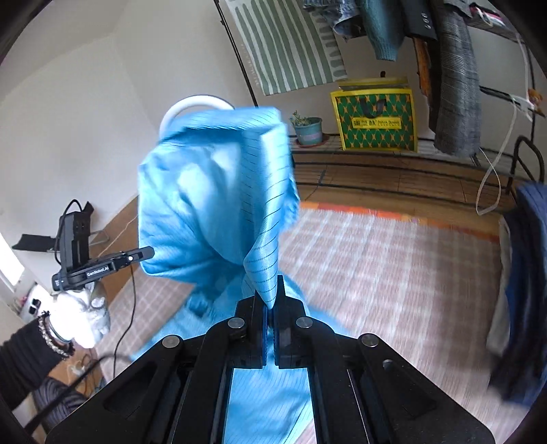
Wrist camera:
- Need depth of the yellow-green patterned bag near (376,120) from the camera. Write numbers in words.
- Sixty-five centimetres
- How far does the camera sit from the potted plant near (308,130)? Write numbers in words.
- Ninety-one centimetres
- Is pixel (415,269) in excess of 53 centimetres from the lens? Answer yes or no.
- No
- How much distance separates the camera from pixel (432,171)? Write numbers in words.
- Eighty-four centimetres
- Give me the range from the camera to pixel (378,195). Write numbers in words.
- Eighty-seven centimetres
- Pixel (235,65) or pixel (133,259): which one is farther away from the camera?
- Pixel (235,65)
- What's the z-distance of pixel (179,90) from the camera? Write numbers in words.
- One hundred fifty-one centimetres
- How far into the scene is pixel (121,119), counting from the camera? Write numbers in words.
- One hundred seventy-three centimetres
